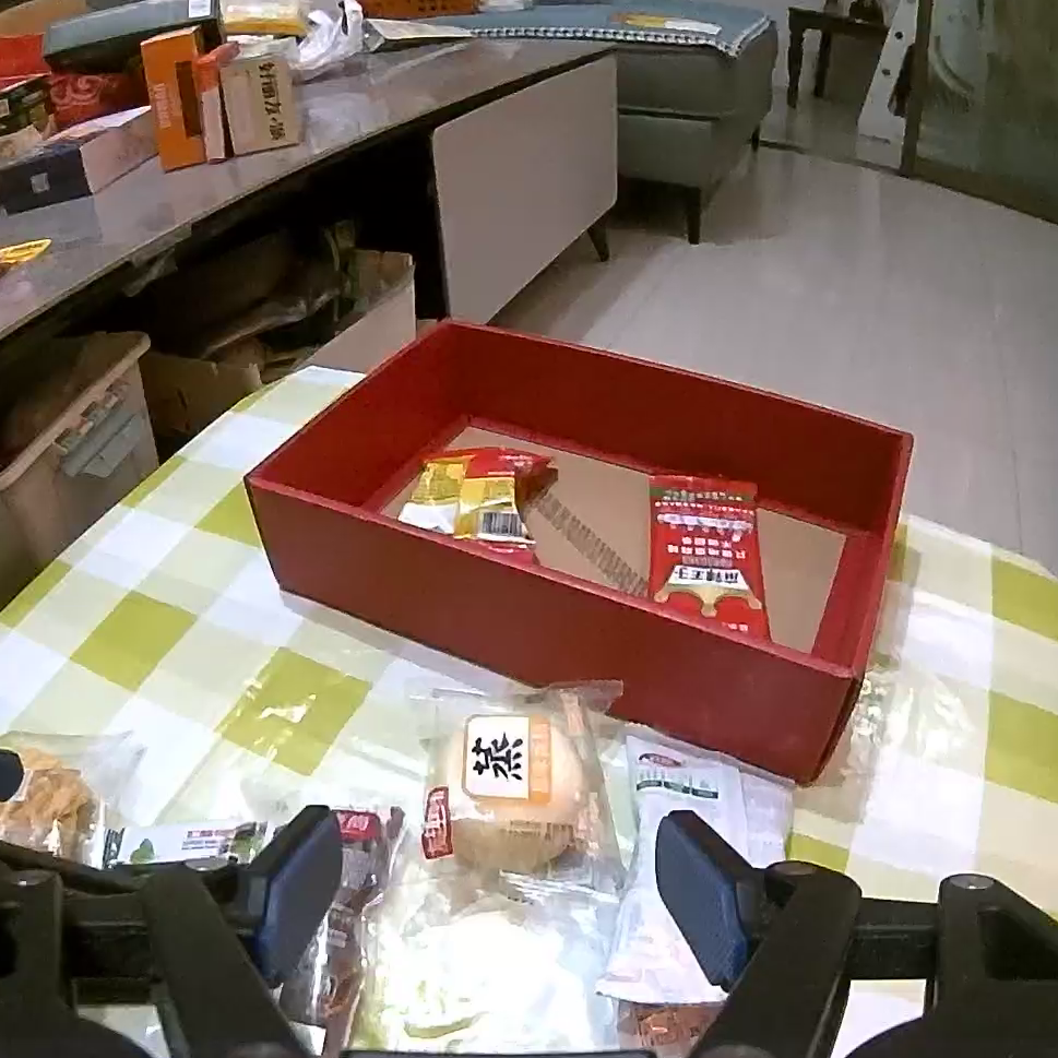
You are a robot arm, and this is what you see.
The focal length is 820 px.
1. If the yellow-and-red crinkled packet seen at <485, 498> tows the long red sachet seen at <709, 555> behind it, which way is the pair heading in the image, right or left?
left
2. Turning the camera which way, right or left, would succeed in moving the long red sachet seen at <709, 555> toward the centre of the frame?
right
